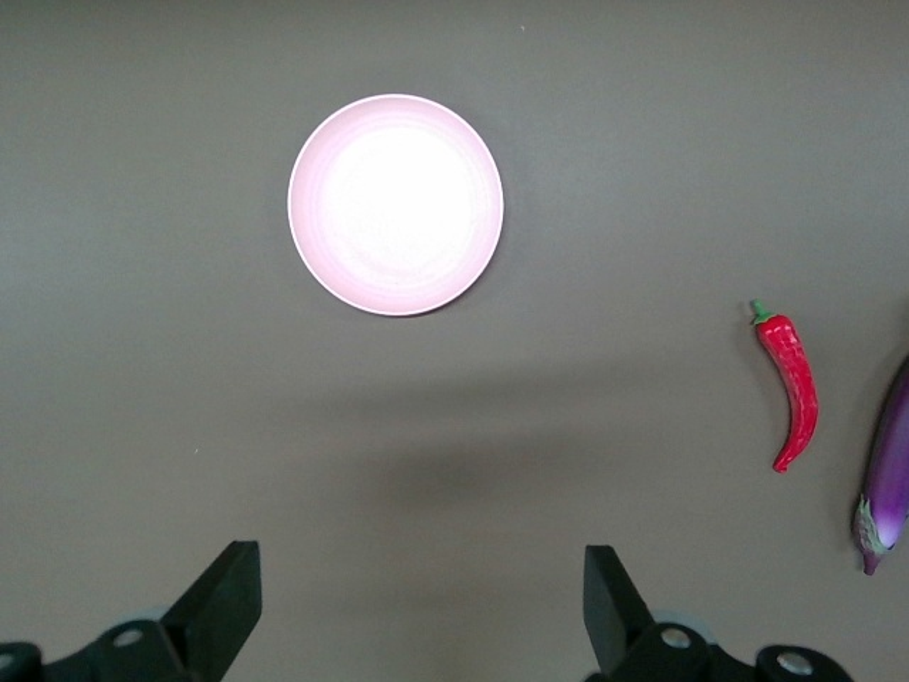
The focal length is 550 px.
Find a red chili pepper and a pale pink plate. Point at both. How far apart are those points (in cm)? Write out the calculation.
Red chili pepper: pixel (791, 387), depth ~ 52.6 cm
Pale pink plate: pixel (396, 205), depth ~ 51.6 cm
Difference across the image ~ 41.6 cm
Depth difference = 52.6 - 51.6 = 1.0 cm
Distance = sqrt(difference across the image**2 + depth difference**2) = sqrt(41.6**2 + 1.0**2) = 41.6 cm
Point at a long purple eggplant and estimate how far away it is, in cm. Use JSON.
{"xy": [888, 483], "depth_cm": 52.9}
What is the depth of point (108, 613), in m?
0.591
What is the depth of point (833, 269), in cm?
52.3
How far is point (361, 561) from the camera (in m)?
0.575
